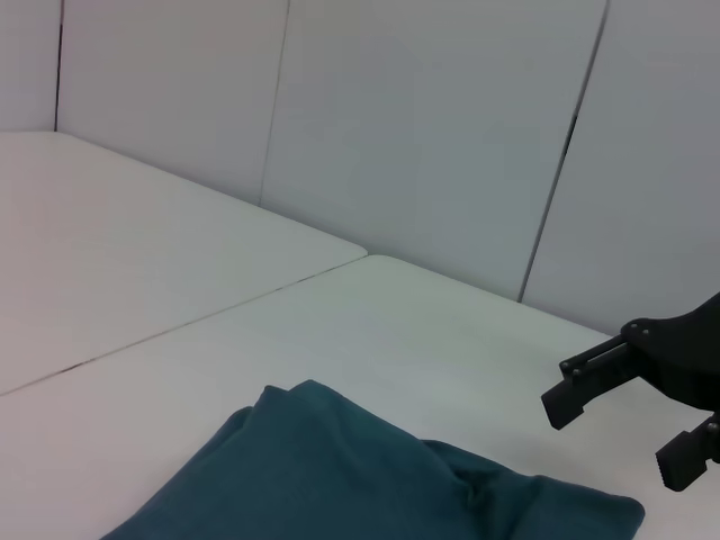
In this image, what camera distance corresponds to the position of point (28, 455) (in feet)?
1.240

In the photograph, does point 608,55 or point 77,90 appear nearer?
point 608,55

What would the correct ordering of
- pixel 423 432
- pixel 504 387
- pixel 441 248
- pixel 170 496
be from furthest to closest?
pixel 441 248, pixel 504 387, pixel 423 432, pixel 170 496

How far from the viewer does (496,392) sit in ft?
1.872

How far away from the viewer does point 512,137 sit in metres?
0.783

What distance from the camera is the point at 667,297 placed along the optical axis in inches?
29.16

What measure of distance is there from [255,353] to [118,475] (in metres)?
0.178

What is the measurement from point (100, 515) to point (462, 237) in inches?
22.78

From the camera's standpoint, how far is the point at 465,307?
2.450 ft

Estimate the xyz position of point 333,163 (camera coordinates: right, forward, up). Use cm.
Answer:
(-2.6, 89.8, 14.6)

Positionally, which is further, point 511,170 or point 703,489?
point 511,170

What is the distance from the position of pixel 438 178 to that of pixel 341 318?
273 mm

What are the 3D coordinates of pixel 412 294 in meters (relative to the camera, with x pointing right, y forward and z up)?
(0.065, 0.750, -0.022)

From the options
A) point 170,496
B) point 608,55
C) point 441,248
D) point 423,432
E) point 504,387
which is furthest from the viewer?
point 441,248

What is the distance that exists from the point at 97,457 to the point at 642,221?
592mm

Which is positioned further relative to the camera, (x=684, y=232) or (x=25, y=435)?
(x=684, y=232)

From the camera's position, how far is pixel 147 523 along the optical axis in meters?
0.348

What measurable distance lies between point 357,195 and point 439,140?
0.435 ft

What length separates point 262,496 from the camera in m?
0.383

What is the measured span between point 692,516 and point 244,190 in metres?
0.697

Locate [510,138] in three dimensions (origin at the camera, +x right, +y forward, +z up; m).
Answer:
(0.179, 0.785, 0.155)

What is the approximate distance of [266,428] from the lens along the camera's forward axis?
437 mm

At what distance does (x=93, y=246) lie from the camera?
683 mm
